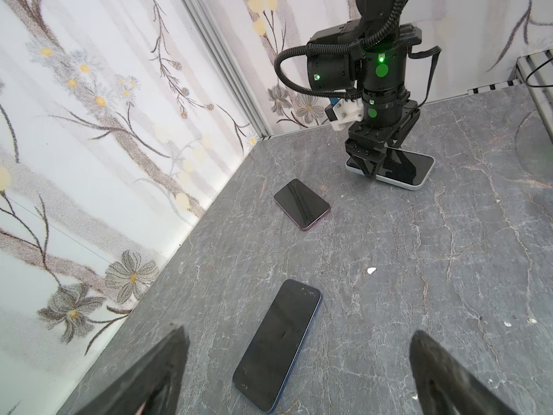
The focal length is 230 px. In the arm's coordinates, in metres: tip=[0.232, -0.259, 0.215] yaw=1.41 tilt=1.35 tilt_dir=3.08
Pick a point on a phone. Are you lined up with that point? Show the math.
Phone: at (261, 374)
Spot straight below the gripper: below the image
Offset right in the image ≈ -0.139 m
Offset up in the image ≈ 0.055 m
Image right, in the arm's axes = (cos(yaw), sin(yaw)) = (cos(1.41), sin(1.41)) = (0.160, 0.987)
Image up, in the arm's axes = (-sin(yaw), cos(yaw)) = (-0.987, 0.160)
Move = offset right × image right + offset up × image up = -0.139 × (0.160, 0.987) + 0.055 × (-0.987, 0.160) = (-0.077, -0.128) m
Target = tip + move = (0.232, -0.259) + (-0.077, -0.128) = (0.155, -0.387) m
Distance to move = √((-0.077)² + (-0.128)²) = 0.149 m
Lined up (within 0.02 m)? 0.149 ≥ 0.02, so no
